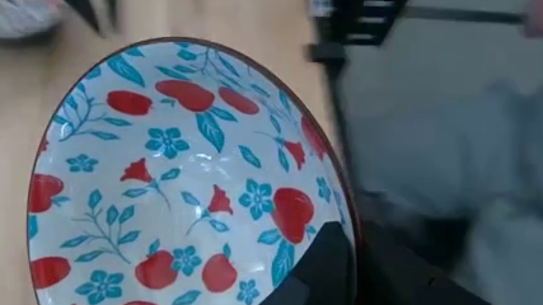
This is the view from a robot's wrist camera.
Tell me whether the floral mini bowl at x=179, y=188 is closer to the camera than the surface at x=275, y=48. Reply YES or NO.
YES.
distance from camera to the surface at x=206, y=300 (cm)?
Close to 14.2 centimeters.
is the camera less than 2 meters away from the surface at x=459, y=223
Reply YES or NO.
YES.
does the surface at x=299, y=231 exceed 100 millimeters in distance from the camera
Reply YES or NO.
YES.
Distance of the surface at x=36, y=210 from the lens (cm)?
It's roughly 14.5 centimeters from the lens.
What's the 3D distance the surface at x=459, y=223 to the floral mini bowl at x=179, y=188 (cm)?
It's about 71.6 centimeters.
